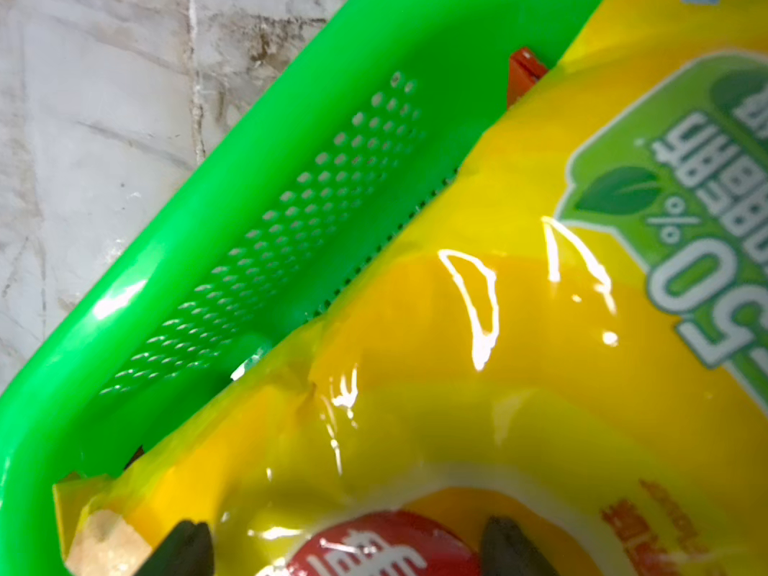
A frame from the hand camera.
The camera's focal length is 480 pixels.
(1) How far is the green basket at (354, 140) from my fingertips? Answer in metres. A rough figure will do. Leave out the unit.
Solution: 0.10
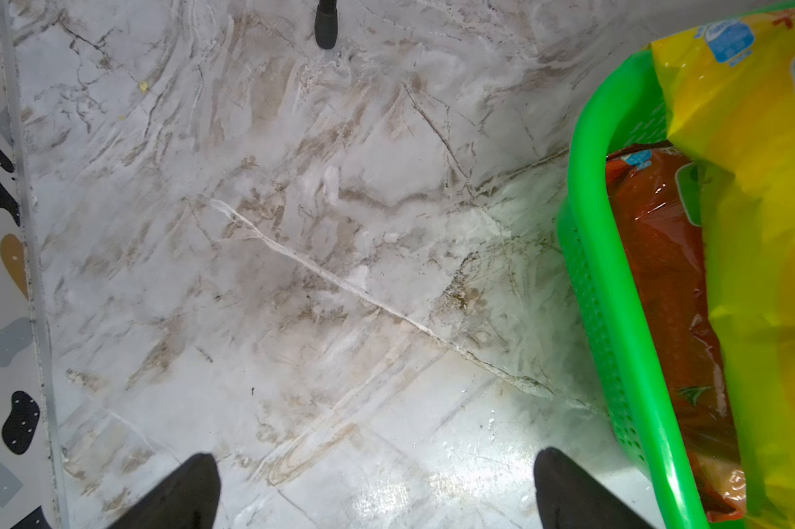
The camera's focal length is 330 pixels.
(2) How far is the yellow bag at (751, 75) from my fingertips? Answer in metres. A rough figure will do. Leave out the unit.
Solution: 0.20
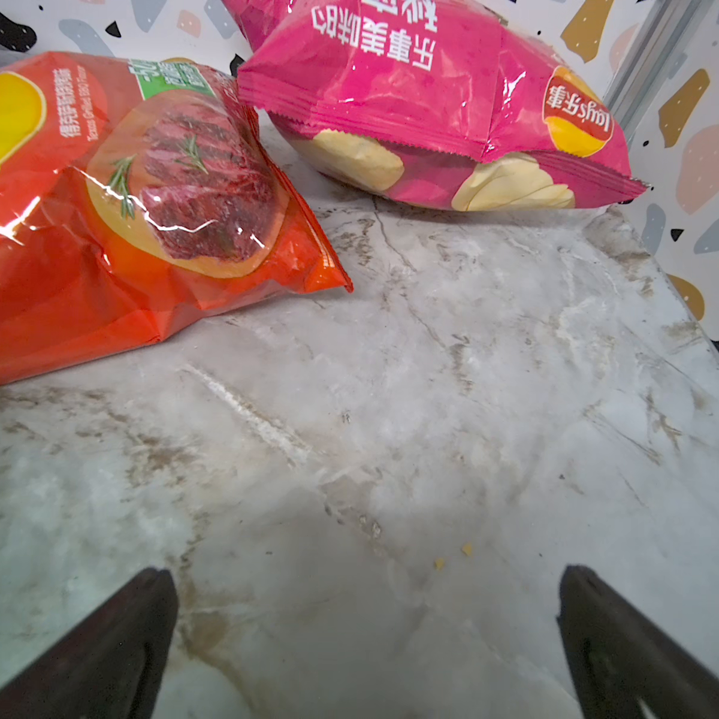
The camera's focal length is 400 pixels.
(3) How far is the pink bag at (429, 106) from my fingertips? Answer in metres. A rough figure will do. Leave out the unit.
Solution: 0.18
